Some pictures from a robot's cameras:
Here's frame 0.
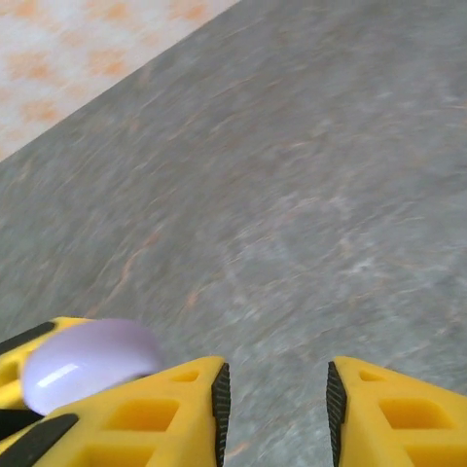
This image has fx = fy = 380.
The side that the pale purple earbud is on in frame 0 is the left.
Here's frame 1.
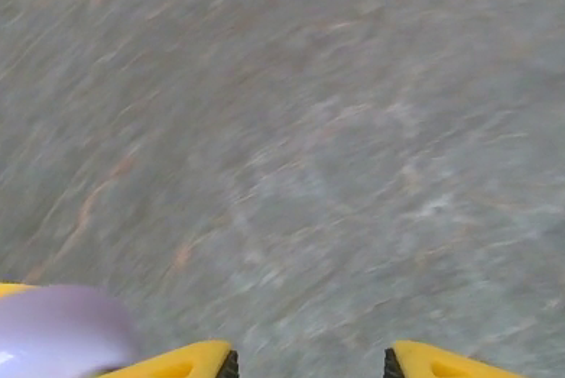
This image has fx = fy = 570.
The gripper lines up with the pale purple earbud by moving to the left.
